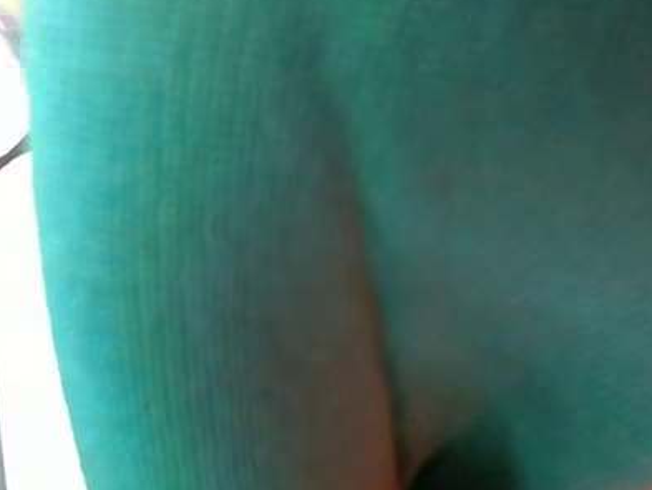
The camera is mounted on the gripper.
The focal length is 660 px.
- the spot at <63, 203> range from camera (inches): 1.9
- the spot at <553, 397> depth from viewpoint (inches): 2.6
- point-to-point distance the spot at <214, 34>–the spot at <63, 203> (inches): 0.7
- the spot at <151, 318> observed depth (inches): 2.0
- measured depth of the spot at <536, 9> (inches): 2.1
